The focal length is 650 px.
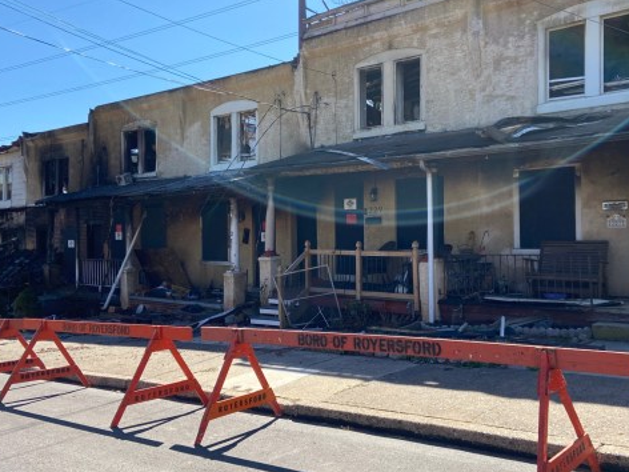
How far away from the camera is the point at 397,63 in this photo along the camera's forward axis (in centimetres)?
1421

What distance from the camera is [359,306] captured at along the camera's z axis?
1202 cm

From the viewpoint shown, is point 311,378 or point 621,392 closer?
point 621,392

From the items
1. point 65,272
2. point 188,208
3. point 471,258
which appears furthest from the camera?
point 65,272

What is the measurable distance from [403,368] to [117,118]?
611 inches

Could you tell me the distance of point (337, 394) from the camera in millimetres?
7396

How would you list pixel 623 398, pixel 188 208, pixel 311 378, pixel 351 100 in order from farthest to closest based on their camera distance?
pixel 188 208 > pixel 351 100 > pixel 311 378 > pixel 623 398

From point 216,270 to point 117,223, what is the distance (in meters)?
4.57

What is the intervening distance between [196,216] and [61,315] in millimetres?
4304

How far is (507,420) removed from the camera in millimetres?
5911

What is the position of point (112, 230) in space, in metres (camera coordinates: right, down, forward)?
(-6.23, -0.19, 20.49)

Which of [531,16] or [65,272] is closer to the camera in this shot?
[531,16]

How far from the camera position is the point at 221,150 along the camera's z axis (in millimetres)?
18196

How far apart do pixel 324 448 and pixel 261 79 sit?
12604 millimetres

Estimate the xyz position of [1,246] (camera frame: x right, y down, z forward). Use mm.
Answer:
(-11042, 348, 23688)

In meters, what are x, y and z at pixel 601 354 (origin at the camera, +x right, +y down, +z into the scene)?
(1.90, 0.78, 4.22)

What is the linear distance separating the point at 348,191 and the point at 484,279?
4067 mm

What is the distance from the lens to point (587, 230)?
36.6 ft

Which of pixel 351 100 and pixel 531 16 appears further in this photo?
pixel 351 100

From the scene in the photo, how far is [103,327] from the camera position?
7785mm

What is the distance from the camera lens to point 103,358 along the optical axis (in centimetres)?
1099

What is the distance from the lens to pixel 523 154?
11.7m

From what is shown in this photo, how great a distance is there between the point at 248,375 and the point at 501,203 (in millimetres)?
6164
